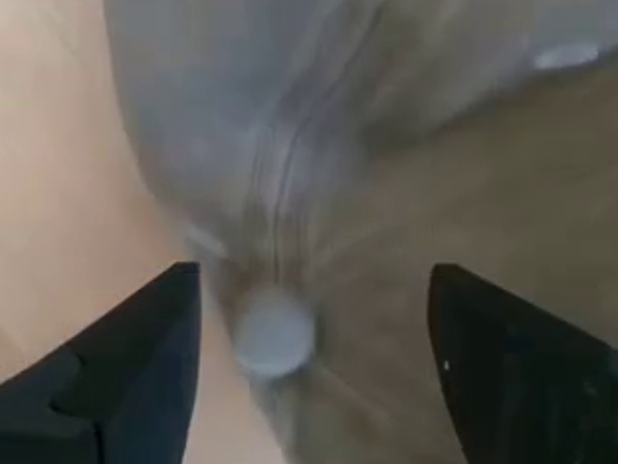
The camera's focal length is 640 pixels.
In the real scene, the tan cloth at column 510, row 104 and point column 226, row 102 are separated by 54 mm, point to point.
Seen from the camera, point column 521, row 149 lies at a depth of 127 mm.
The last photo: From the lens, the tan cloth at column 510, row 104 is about 128 mm away.
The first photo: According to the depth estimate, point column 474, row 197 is 125 mm from the camera.
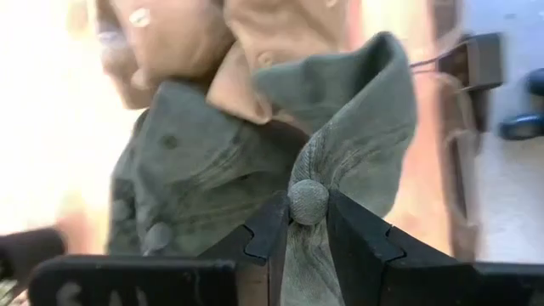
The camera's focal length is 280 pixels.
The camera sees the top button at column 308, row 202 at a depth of 95 mm.
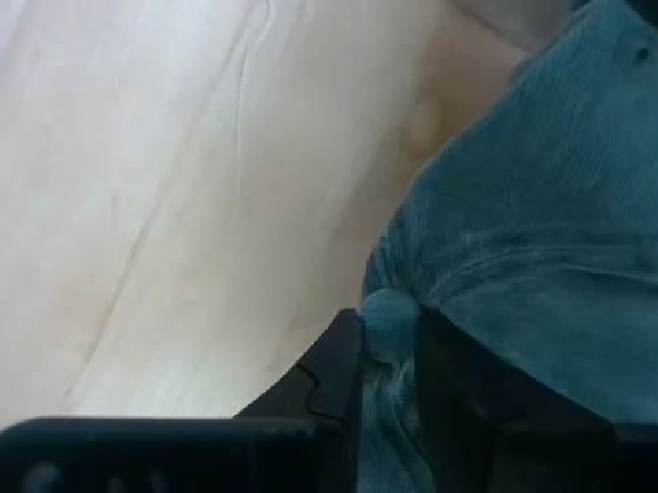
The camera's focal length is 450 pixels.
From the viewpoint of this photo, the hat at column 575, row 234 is 104 mm away.
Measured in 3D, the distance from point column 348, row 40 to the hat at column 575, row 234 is 81 mm.
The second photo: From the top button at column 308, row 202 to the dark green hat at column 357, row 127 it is 37 mm.
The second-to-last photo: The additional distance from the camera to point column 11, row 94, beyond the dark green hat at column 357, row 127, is 292 mm.
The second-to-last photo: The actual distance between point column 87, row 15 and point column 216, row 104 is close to 348 mm.
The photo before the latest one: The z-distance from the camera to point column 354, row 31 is 310 mm.
